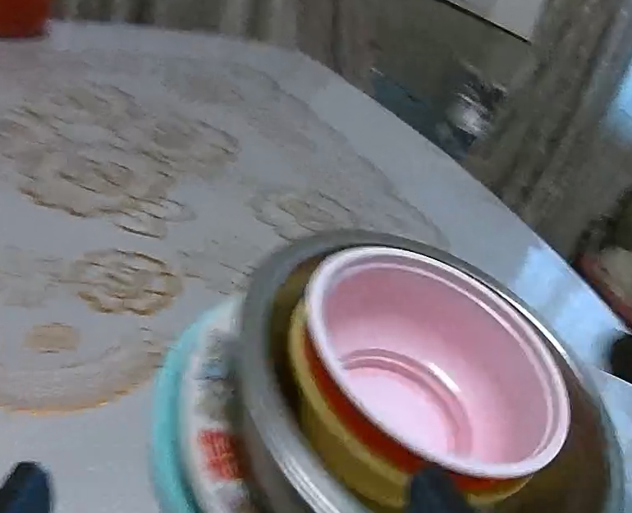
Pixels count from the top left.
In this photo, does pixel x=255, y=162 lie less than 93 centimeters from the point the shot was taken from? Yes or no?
yes
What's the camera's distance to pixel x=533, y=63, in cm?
~224.0 centimeters
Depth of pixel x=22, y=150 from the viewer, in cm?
~34.1 centimeters
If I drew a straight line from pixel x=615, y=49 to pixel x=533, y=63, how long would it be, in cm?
~44.9 centimeters
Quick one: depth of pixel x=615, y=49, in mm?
~1936 millimeters
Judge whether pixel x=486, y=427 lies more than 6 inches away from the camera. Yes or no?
yes
